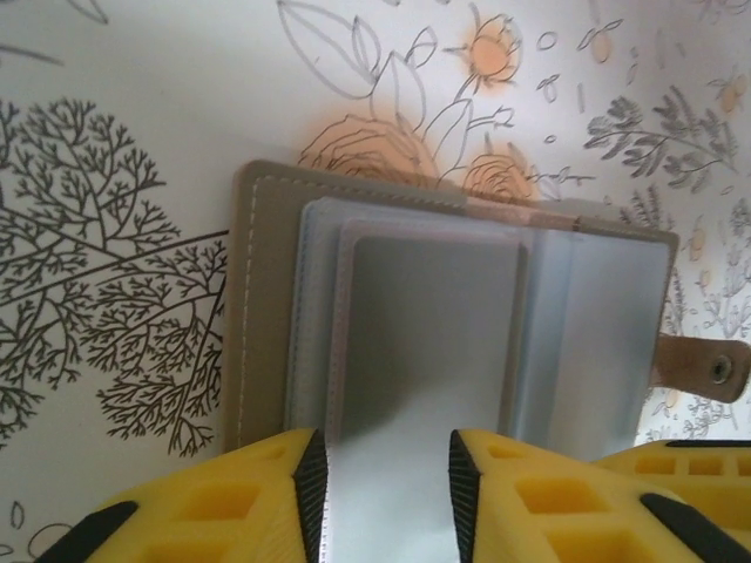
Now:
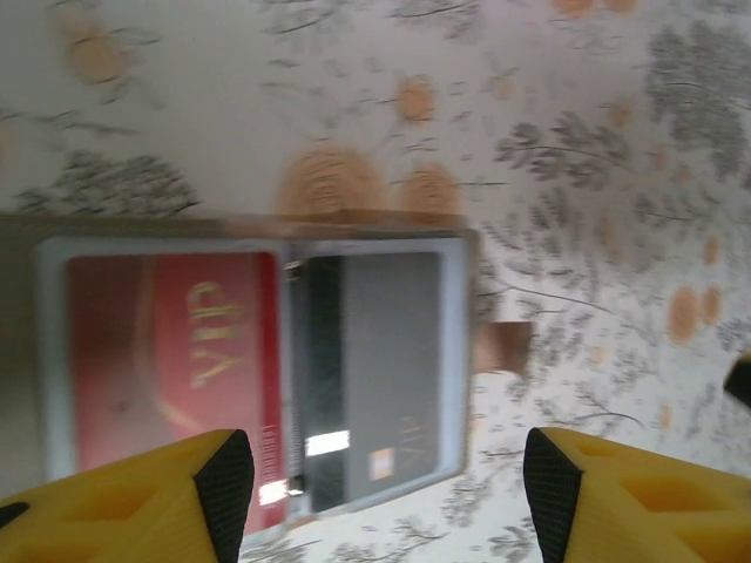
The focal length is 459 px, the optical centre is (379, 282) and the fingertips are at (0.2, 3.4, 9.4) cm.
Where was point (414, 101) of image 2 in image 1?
[491, 53]
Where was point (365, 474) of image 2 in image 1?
out of view
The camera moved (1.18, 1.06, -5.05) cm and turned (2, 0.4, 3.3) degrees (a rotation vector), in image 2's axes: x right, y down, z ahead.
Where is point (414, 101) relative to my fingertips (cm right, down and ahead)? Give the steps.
Same point in image 1: (491, 53)
Lens distortion: small
Corrected for the turn = (491, 53) rotated by (-2, -0.4, -3.3) degrees = (473, 67)
Shift in x = 473 - 414 = 59 px
Pixels from centre = 473 - 379 = 94 px
Depth = (focal length * move right - pixels from centre * move ahead) / shift = (459 * 1.18 - 94 * (-5.05)) / 59 = (541.62 - (-474.7)) / 59 = 1016.32 / 59 = 17.2 cm
Right of the camera = (x - centre x) * depth / focal length = (414 - 379) * 17.2 / 459 = 1.3 cm
Down from the camera = (y - centre y) * depth / focal length = (101 - 282) * 17.2 / 459 = -6.8 cm
Offset = (right, down, depth) - fingertips = (1.3, -6.8, 17.2) - (0.2, 3.4, 9.4) = (1.1, -10.2, 7.8) cm
If I closed now, would that point be between the fingertips? no
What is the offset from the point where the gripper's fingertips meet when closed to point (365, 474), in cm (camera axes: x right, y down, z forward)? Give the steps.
Same point in image 1: out of view, so can't triangulate
Estimated depth ~ 15.8 cm
Right of the camera = (x - centre x) * depth / focal length = (365 - 379) * 15.8 / 459 = -0.5 cm
Down from the camera = (y - centre y) * depth / focal length = (474 - 282) * 15.8 / 459 = 6.6 cm
Offset = (right, down, depth) - fingertips = (-0.5, 6.6, 15.8) - (0.2, 3.4, 9.4) = (-0.7, 3.2, 6.4) cm
If I closed now, would that point be between the fingertips? no
